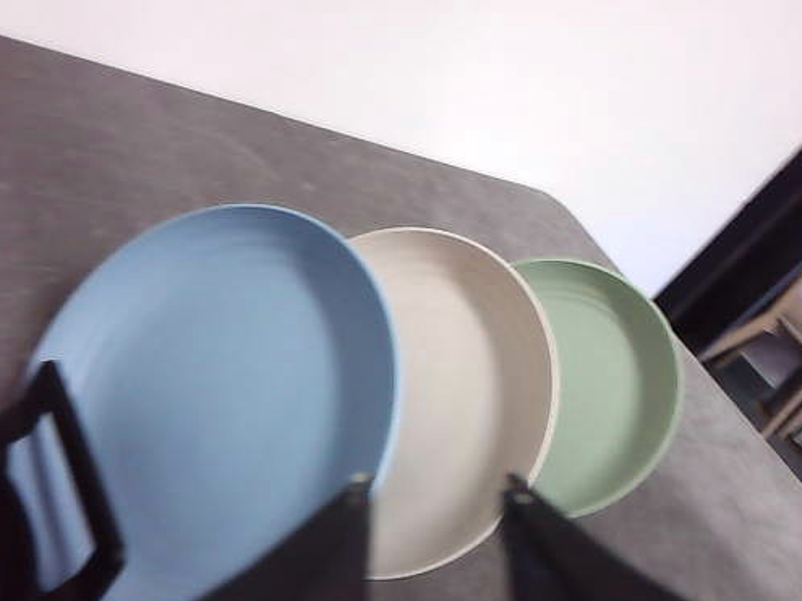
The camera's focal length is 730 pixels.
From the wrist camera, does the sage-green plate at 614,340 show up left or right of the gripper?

right

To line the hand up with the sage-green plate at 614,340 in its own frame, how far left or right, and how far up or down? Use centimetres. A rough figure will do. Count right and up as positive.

(13, -11)

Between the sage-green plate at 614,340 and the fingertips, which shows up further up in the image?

the sage-green plate at 614,340

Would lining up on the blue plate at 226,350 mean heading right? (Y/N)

N

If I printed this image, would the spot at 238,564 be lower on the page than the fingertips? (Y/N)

Y

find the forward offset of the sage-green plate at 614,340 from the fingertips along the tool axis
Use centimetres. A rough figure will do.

39

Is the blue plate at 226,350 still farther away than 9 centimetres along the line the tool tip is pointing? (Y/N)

Y

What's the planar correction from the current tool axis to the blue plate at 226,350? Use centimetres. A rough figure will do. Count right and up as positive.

(-10, -5)

